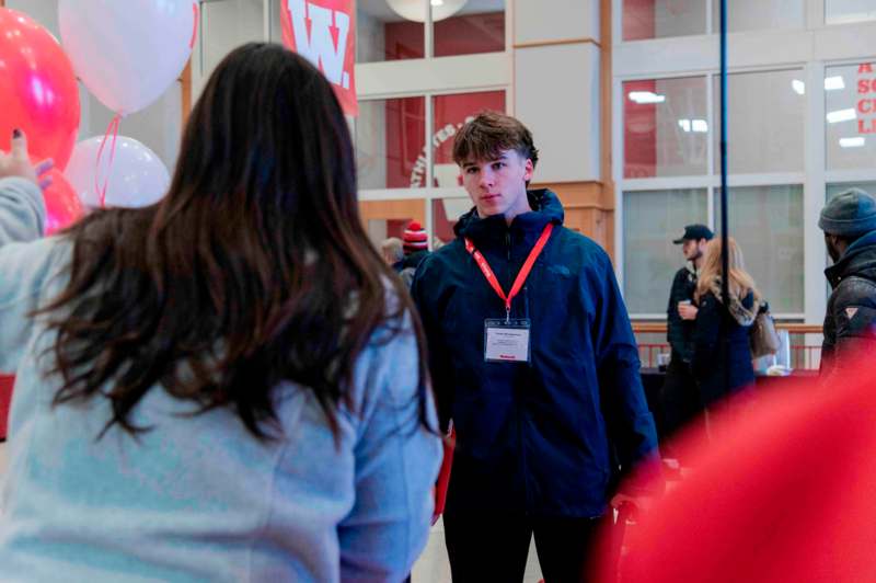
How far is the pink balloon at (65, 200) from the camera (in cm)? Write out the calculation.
Endpoints: (53, 167), (58, 230)
Actual size ~ 21.8 cm
Size in the image = sqrt((58 - 53)**2 + (230 - 167)**2) = 63 px
Focal length ~ 990 px
Depth = focal length * actual size / size in the image = 990 * 21.8 / 63 = 342.6 cm
